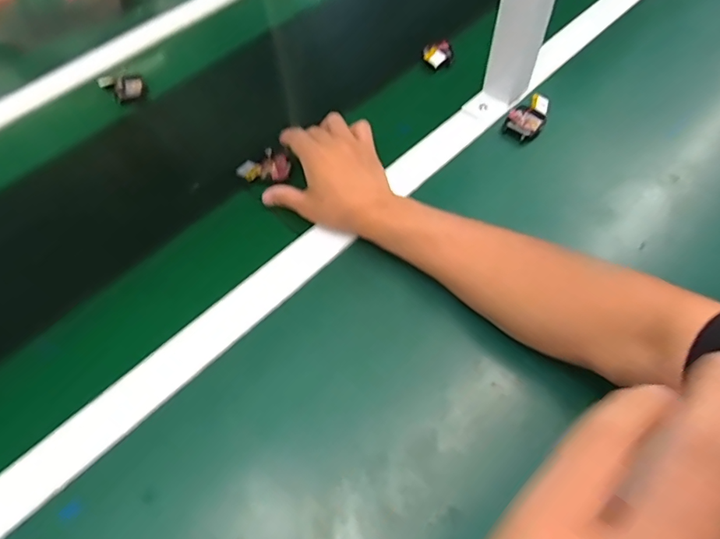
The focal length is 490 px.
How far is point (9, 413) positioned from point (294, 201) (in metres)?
0.318

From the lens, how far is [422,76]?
0.634 metres

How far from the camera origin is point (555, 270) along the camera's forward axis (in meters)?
0.365

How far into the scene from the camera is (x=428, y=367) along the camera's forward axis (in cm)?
41.0

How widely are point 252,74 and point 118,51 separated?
507 millimetres

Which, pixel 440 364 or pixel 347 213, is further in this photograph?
pixel 347 213

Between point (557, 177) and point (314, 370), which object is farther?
point (557, 177)

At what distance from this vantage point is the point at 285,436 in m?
0.387

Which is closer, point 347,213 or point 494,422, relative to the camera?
point 494,422

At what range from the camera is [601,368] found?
35.1cm

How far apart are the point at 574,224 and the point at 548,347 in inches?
6.75

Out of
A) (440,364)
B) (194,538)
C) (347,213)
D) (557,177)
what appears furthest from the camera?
(557,177)

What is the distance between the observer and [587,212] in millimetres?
491

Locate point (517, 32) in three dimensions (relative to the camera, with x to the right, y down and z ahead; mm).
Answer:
(166, -251, 514)

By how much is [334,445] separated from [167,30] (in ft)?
2.081

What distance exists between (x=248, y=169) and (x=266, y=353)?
8.18 inches

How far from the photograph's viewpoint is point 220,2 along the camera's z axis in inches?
27.82

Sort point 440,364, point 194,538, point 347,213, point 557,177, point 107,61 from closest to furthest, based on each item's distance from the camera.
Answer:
point 194,538 < point 440,364 < point 347,213 < point 557,177 < point 107,61

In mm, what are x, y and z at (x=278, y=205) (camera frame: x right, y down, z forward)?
(-84, -66, 501)

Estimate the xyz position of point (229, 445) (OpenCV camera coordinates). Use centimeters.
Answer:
(-10.3, 13.9, 38.4)

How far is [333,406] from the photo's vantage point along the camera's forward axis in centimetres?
39.9

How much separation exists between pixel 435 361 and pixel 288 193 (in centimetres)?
21.8

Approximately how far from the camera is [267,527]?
0.358 metres
